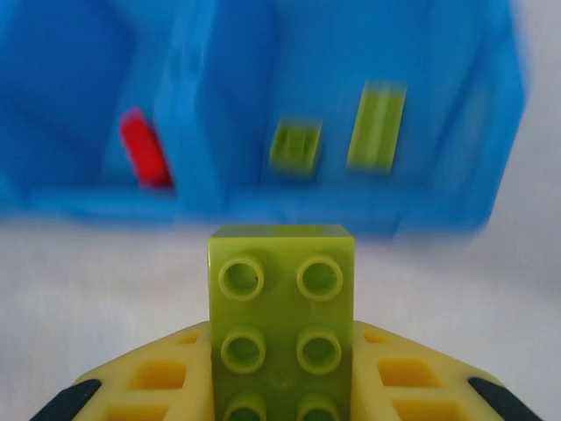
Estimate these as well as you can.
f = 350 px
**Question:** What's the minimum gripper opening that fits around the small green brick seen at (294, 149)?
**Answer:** 0.034 m

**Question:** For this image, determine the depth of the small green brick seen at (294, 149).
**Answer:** 0.248 m

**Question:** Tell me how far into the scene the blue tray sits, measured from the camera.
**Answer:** 0.187 m

